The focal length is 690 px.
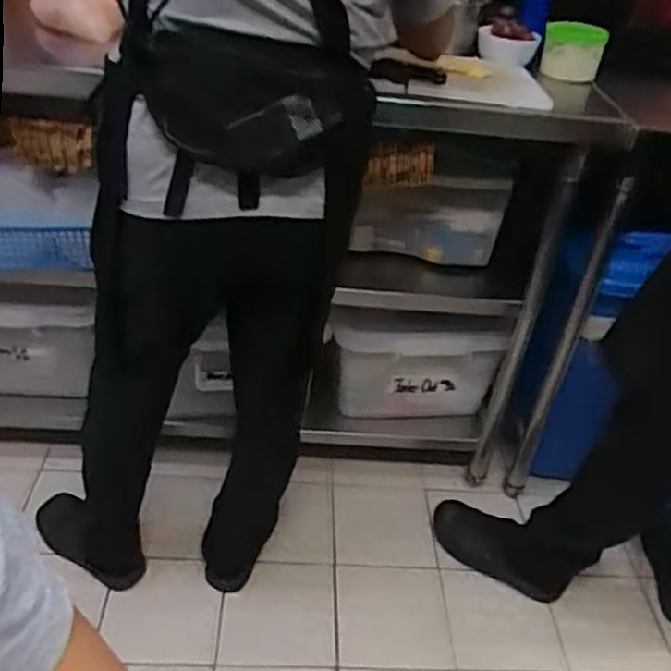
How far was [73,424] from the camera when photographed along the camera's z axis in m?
1.421

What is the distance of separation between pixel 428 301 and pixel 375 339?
14.5 cm

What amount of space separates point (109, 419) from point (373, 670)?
2.061 feet

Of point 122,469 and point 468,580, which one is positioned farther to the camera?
point 468,580

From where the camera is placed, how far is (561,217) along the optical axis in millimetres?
1219

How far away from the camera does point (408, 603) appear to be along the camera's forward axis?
4.331 feet

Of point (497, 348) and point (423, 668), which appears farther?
point (497, 348)

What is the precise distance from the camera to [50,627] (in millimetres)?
300

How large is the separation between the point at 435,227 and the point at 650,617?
0.864 metres

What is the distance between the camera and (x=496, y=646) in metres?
1.259

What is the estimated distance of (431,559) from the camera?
1.393 m

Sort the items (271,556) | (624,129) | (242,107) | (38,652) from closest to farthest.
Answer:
(38,652) < (242,107) < (624,129) < (271,556)

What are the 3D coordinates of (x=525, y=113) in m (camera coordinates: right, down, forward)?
(0.274, -0.321, 1.000)

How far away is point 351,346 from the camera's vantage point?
4.568ft

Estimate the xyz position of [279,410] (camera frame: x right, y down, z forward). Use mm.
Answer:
(-91, 122, 1122)

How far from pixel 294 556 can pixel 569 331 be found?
702 millimetres

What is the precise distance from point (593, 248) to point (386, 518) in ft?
2.236

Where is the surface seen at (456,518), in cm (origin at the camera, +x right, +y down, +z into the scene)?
(24.8, 37.8, 142.7)

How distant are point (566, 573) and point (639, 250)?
601 mm

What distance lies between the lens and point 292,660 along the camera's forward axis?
1.191 meters

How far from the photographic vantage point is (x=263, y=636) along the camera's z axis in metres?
1.228

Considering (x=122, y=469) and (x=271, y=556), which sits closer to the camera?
(x=122, y=469)

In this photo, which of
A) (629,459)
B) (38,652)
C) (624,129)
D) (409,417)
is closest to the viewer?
(38,652)
